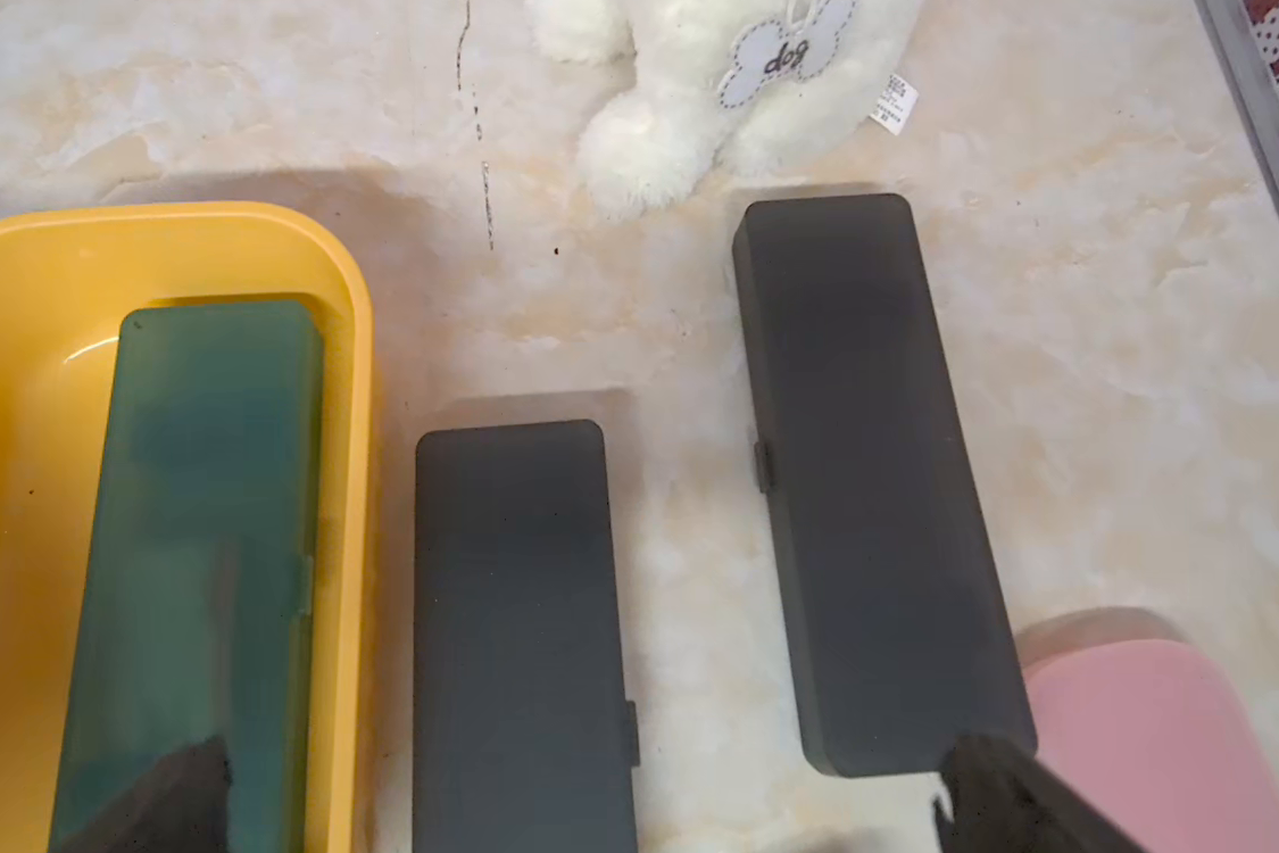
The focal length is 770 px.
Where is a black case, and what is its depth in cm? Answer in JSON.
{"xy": [907, 679], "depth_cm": 24.6}
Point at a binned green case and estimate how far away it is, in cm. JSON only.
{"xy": [196, 618], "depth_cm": 25.1}
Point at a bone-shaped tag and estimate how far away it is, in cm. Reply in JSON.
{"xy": [779, 49], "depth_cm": 26.1}
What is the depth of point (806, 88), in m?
0.308
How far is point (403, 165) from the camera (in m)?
0.348
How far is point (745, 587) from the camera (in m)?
0.284
